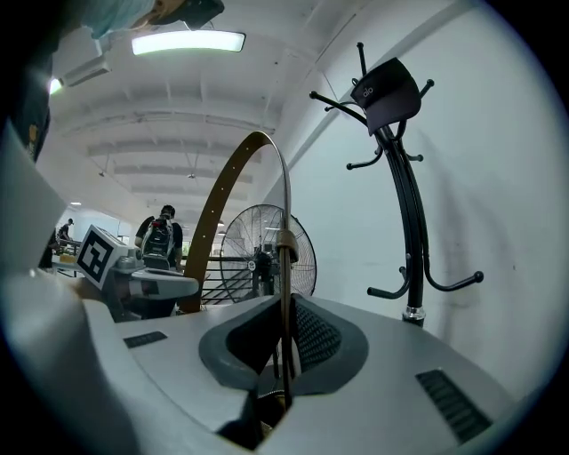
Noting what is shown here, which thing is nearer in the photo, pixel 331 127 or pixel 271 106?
pixel 331 127

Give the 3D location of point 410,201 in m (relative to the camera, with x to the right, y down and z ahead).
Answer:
(0.267, -0.058, 0.226)

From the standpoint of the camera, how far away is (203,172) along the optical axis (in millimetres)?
3431

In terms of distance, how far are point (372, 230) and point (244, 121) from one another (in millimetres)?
2817

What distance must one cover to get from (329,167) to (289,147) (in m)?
0.944

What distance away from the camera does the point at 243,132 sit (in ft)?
8.118

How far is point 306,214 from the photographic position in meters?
1.238

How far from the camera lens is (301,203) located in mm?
1327

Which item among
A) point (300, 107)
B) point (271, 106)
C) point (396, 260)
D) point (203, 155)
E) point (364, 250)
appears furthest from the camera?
point (203, 155)

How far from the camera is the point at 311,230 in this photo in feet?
3.696

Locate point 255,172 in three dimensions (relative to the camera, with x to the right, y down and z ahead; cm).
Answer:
(-92.7, -166.5, 381.3)

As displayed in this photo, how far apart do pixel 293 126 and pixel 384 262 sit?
6.066 ft

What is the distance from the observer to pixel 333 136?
0.903 m

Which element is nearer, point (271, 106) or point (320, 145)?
point (320, 145)

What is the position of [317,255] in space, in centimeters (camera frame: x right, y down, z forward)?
(24.1, 21.0, 100.9)

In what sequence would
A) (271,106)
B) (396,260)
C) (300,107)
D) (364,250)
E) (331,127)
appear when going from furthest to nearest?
1. (271,106)
2. (300,107)
3. (331,127)
4. (364,250)
5. (396,260)

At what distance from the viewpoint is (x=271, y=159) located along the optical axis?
7.719ft

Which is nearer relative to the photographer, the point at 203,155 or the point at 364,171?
the point at 364,171

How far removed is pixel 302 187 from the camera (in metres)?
1.333

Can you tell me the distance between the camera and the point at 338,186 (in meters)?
0.857

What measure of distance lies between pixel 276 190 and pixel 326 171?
4.629 ft

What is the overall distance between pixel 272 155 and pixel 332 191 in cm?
190.0

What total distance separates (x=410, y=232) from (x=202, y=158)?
13.582 feet
